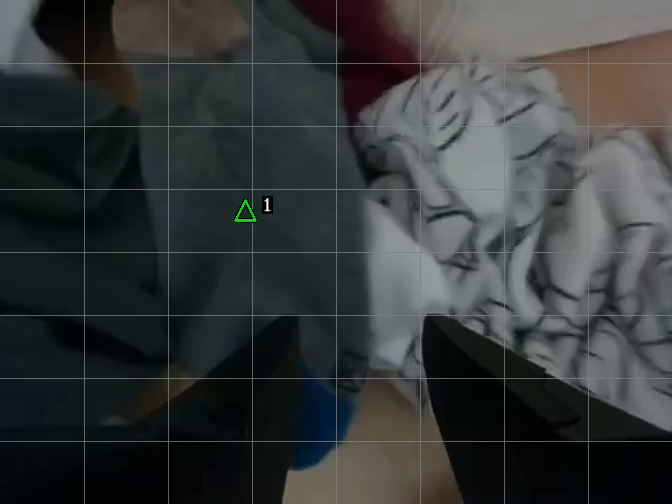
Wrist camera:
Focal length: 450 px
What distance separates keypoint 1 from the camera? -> 15.0 centimeters
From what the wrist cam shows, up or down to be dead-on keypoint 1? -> up
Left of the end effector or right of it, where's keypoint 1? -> left
